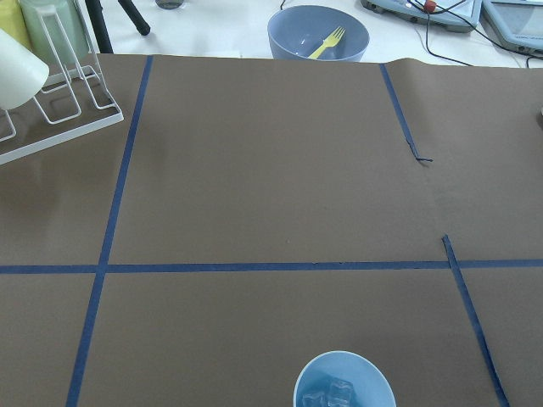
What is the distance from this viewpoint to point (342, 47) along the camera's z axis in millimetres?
812

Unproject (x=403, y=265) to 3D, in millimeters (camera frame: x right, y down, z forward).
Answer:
(153, 70, 460)

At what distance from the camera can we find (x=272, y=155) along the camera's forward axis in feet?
1.798

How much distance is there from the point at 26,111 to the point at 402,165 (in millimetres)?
538

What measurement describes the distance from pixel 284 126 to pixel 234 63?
0.557 feet

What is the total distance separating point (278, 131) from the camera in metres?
0.577

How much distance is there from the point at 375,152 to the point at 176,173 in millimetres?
281

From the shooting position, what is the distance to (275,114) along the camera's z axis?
1.967 feet

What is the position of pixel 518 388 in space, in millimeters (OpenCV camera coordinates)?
(243, 180, 386)

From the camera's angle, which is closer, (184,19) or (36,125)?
(36,125)

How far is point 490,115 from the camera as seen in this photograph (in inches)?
24.91

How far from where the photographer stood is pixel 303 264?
45.1cm

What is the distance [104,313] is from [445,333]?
0.354 m

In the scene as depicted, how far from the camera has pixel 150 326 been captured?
0.398 metres

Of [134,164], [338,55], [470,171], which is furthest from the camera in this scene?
[338,55]

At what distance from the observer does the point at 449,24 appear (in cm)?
96.1

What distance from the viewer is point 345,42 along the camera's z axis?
0.810 meters

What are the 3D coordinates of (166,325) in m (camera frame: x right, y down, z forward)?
(-0.107, 0.121, 0.400)

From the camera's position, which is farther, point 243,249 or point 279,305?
point 243,249

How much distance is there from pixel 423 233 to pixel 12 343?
0.462 meters

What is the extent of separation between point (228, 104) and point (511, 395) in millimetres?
504

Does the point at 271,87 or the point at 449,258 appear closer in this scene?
the point at 449,258

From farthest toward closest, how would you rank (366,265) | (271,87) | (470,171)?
(271,87)
(470,171)
(366,265)
